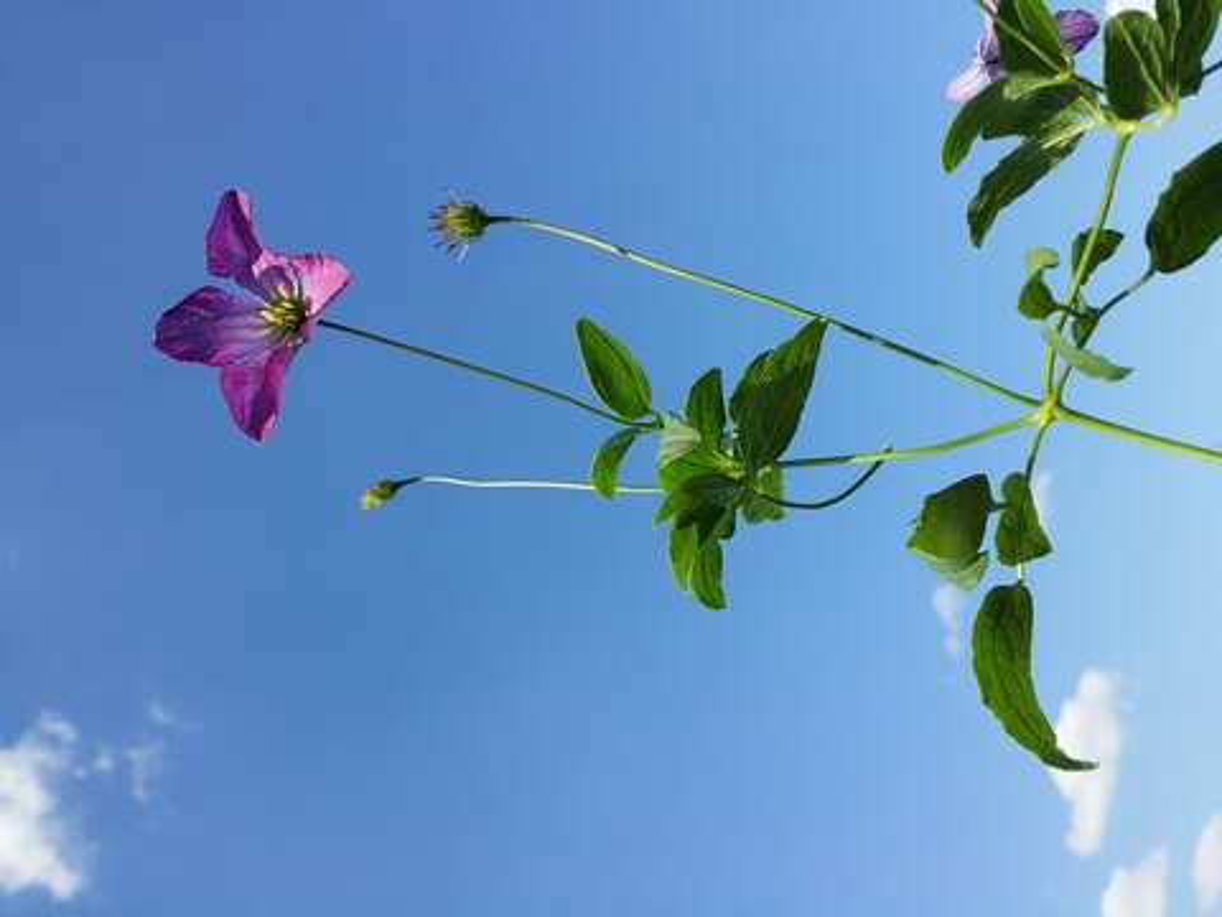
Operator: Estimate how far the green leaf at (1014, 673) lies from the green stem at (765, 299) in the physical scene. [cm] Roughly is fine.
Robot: 11 cm
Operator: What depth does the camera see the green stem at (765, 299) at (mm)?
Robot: 479 mm
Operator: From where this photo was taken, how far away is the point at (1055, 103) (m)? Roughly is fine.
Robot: 0.47 m
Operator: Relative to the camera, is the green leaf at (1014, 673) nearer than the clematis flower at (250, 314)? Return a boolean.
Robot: True
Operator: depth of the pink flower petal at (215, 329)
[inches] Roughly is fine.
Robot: 23 in
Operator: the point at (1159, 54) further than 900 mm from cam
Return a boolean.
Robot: False
